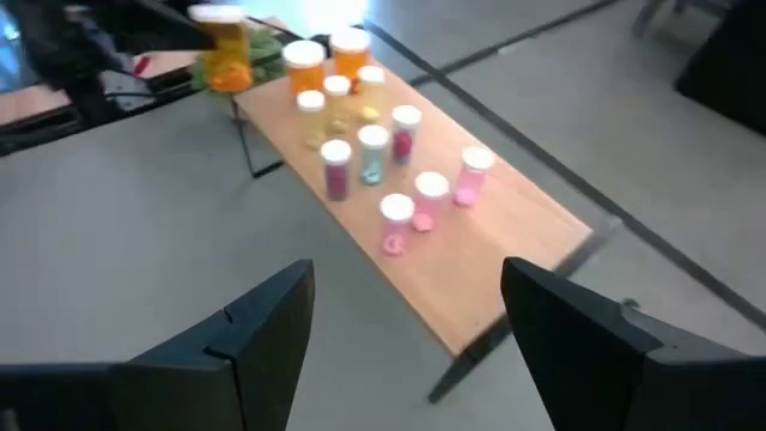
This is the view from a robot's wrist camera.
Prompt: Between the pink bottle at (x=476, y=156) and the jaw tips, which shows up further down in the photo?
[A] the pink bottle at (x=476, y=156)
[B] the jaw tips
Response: [B] the jaw tips

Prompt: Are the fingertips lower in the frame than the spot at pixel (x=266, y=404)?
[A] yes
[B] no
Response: [B] no

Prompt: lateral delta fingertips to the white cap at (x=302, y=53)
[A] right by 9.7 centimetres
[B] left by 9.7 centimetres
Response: [B] left by 9.7 centimetres

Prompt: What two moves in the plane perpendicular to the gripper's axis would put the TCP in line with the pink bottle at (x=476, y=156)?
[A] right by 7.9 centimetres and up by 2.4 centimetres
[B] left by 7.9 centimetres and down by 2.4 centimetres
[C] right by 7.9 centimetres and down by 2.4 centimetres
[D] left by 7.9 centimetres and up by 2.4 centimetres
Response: [C] right by 7.9 centimetres and down by 2.4 centimetres

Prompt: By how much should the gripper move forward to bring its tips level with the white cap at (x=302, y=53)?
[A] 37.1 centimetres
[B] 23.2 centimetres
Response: [A] 37.1 centimetres

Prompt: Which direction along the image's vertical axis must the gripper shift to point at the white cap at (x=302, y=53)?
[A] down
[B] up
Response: [B] up

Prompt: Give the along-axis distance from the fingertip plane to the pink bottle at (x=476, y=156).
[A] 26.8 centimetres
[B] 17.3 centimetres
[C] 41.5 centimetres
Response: [A] 26.8 centimetres

